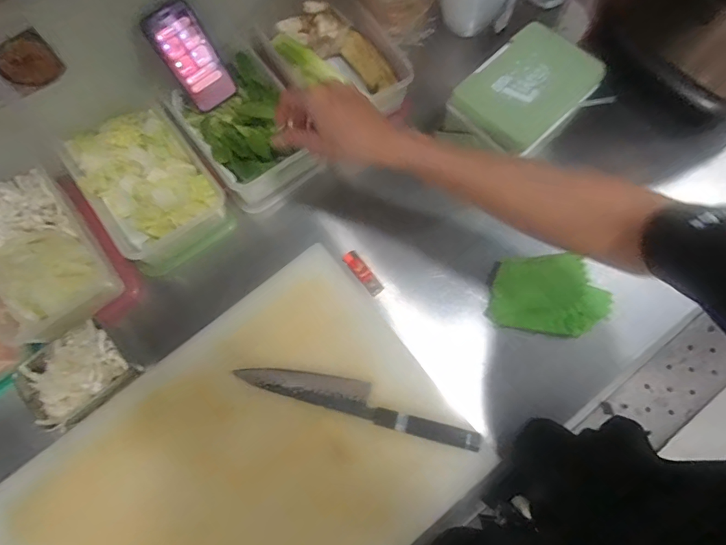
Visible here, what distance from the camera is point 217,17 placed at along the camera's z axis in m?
0.68

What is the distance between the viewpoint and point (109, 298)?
0.63 meters

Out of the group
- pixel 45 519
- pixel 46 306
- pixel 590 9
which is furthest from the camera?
pixel 590 9

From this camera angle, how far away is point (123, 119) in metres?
0.70

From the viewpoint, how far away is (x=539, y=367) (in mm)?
628

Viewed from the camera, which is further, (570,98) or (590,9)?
(590,9)

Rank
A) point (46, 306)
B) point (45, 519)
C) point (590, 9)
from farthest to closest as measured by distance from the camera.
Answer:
1. point (590, 9)
2. point (46, 306)
3. point (45, 519)

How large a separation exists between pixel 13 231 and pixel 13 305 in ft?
0.35

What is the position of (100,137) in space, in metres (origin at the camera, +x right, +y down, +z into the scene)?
(-0.408, -0.209, 0.684)

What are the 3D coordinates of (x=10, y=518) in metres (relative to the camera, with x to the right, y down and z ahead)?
(-0.419, 0.291, 0.522)

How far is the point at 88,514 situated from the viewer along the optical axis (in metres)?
0.55

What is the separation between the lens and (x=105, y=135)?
2.249 feet

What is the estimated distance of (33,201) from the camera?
2.112ft

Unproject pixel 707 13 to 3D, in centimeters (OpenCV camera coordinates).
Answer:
(44.3, -33.3, 56.6)

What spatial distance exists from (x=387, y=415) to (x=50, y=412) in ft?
1.48

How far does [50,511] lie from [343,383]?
1.267 feet

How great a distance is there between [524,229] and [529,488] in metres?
0.32

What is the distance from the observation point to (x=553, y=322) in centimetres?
61.9

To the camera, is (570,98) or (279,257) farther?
(279,257)

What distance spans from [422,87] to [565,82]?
33.8cm

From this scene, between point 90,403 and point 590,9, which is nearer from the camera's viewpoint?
point 90,403

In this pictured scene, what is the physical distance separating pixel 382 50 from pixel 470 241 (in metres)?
0.34

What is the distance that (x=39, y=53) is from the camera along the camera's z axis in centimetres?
56.4
